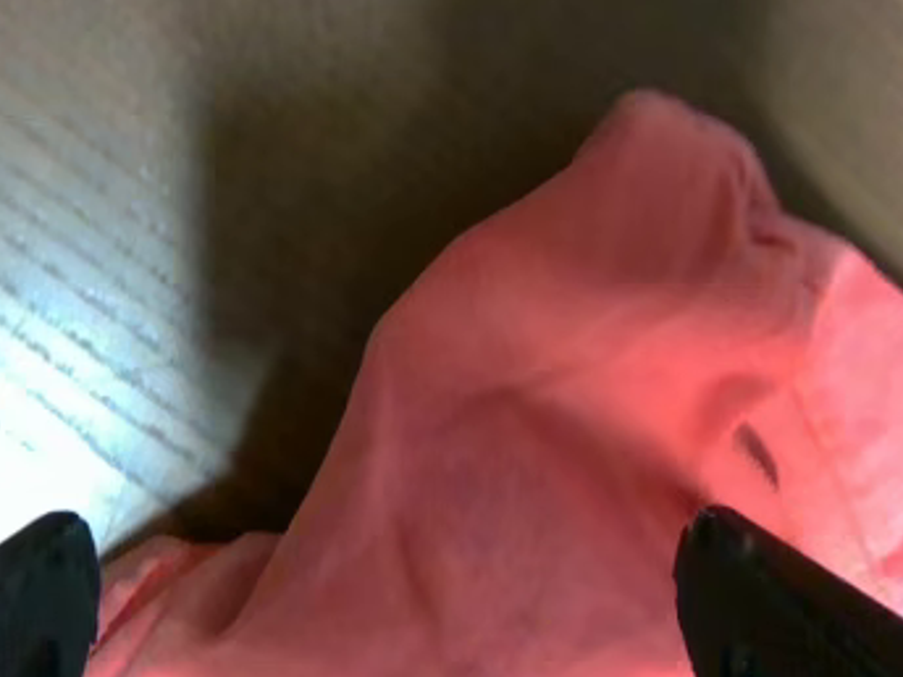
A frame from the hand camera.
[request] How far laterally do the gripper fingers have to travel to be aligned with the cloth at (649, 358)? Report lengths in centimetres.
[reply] 4.7 to the right
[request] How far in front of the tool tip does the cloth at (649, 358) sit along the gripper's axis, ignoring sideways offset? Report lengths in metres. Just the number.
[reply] 0.057
